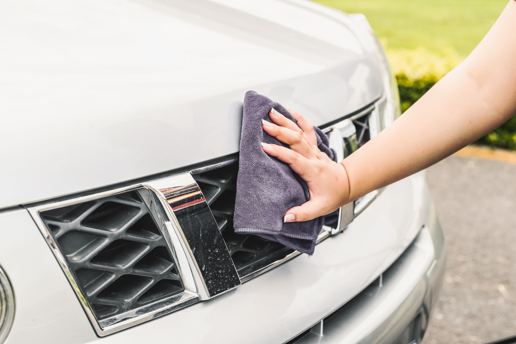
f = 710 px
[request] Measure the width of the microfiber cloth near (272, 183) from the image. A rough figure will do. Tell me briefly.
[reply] Probably around 0.2 metres.
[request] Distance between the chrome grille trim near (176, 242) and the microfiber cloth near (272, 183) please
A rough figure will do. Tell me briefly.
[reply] Straight line: 0.2 metres.
